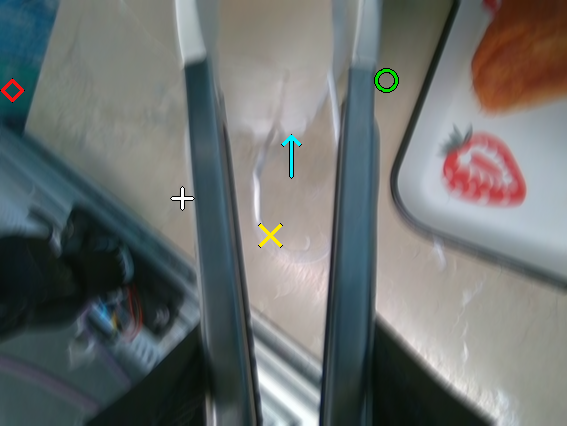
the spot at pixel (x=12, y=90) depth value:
51.4 cm.
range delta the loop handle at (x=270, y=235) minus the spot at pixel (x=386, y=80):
5.3 cm.
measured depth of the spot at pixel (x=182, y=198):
38.1 cm.
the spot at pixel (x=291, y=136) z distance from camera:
32.4 cm.
